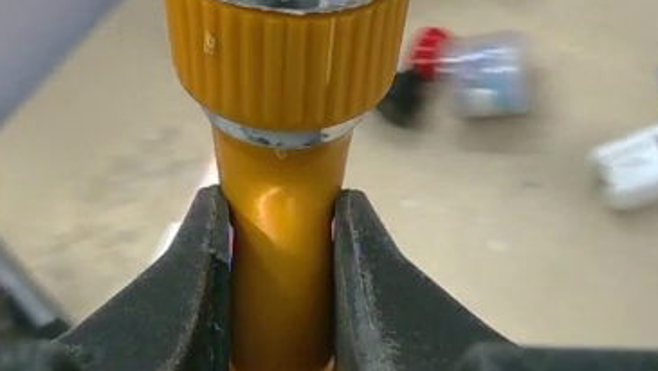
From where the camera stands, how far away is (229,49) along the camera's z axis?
0.106 meters

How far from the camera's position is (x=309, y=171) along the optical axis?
0.407ft

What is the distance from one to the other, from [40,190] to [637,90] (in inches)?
19.70

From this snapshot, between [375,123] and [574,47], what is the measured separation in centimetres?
15.8

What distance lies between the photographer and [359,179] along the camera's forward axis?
589 mm

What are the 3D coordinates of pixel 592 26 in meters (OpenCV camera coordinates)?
(0.197, -0.120, 0.587)

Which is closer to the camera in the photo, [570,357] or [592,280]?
[570,357]

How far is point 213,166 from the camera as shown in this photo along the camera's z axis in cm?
64.0

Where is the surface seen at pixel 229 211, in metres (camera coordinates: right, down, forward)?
(-0.016, 0.004, 0.129)

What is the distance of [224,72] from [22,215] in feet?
2.084

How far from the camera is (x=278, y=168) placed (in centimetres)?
12.2

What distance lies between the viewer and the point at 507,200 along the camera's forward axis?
0.541 m

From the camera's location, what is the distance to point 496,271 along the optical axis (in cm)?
52.0

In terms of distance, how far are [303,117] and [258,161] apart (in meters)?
0.013

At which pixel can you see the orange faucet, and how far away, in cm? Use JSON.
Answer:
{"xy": [289, 26], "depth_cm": 10.3}

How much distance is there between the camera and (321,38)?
0.343 feet

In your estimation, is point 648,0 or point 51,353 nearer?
point 51,353

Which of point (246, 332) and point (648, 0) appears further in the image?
point (648, 0)
